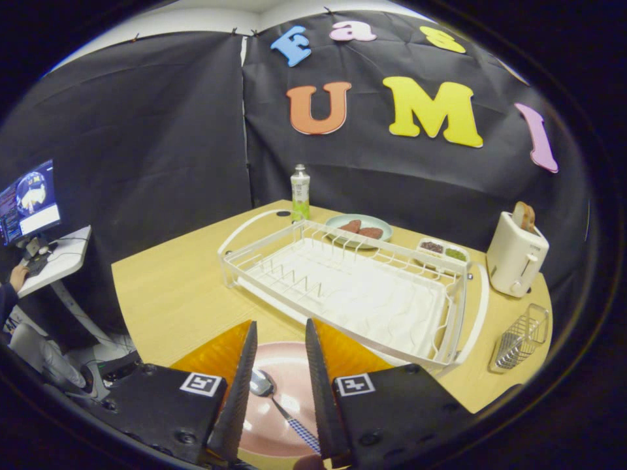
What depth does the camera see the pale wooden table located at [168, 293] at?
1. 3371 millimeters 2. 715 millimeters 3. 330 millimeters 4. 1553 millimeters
3

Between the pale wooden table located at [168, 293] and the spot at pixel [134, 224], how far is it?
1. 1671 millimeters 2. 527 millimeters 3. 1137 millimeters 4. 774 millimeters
2

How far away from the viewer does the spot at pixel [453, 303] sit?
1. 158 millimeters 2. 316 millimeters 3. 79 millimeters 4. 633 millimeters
2

